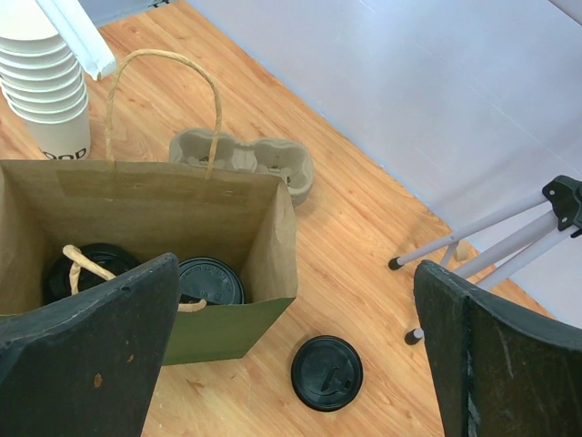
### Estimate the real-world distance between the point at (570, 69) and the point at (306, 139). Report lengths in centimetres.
42.4

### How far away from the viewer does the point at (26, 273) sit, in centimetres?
32.3

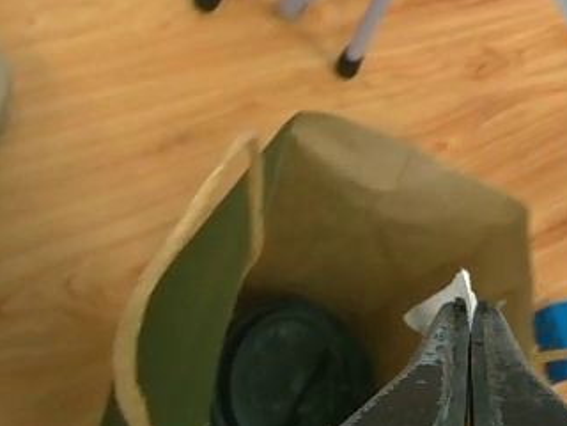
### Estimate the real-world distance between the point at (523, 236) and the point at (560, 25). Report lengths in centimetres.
57.9

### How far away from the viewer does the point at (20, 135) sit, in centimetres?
54.4

